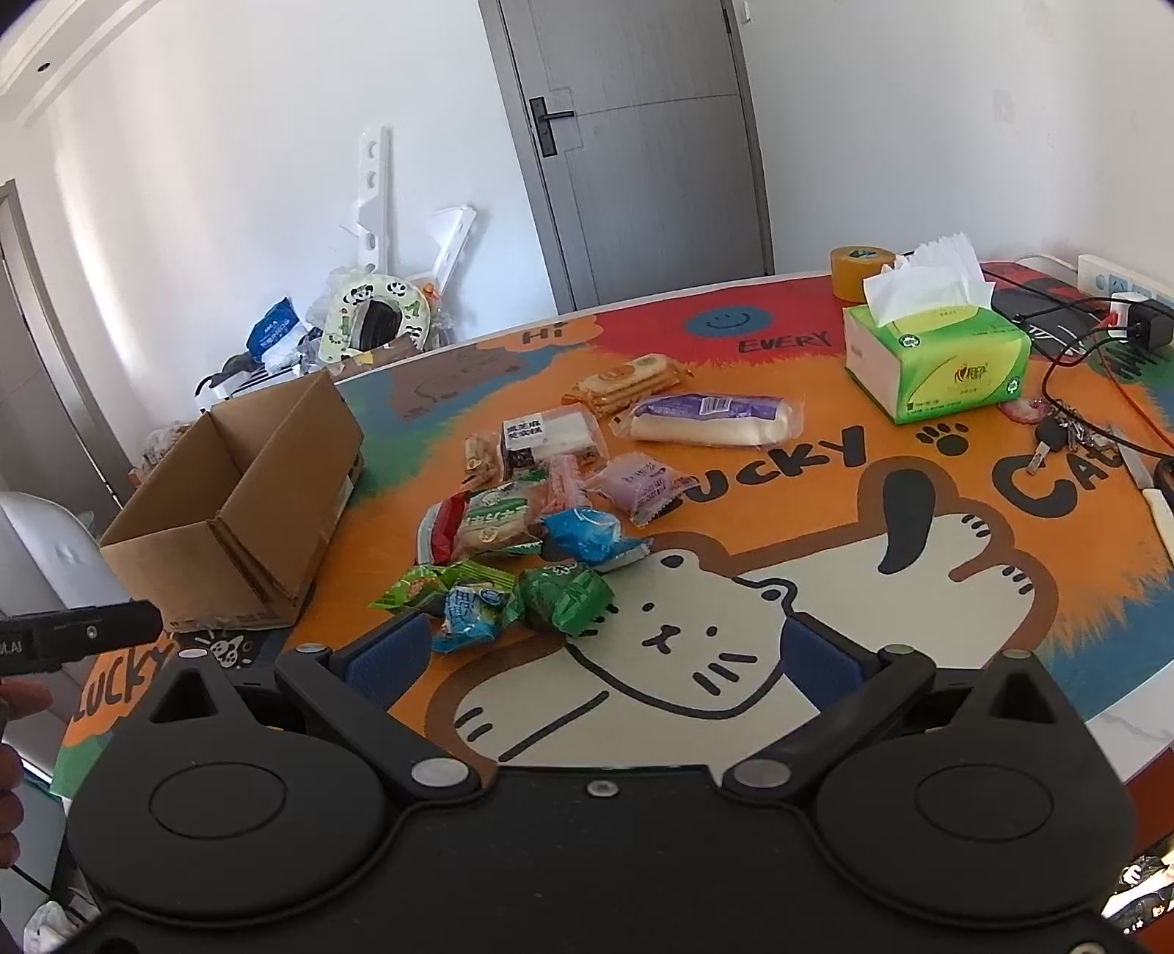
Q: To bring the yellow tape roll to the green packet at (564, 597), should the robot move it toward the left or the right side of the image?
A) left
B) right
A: A
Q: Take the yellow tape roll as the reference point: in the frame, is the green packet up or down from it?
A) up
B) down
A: B
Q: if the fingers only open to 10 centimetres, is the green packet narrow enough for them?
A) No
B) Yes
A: B
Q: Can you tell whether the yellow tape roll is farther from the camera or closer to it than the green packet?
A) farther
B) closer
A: A
